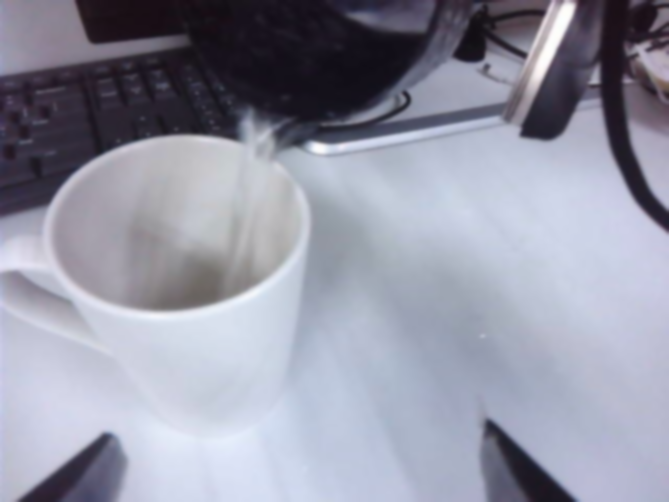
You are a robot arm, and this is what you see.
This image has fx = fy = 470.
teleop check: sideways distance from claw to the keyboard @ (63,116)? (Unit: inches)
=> Just about 7 in to the left.
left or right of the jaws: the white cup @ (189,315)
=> I'd say left.
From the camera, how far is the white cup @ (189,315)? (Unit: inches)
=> 5 in from the camera.
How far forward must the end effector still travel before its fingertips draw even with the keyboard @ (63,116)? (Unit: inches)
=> It's 10 in.
